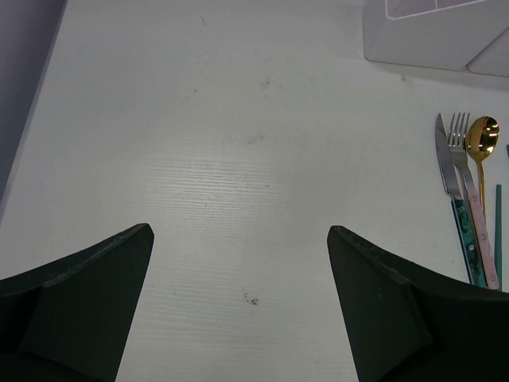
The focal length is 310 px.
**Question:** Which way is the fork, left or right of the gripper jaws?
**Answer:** right

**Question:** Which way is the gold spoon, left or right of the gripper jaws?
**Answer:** right

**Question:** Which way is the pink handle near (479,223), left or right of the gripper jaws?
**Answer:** right

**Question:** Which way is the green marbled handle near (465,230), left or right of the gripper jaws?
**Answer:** right

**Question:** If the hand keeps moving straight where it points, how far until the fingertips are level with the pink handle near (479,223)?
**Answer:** 0.120 m

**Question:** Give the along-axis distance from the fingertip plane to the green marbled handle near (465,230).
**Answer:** 0.115 m

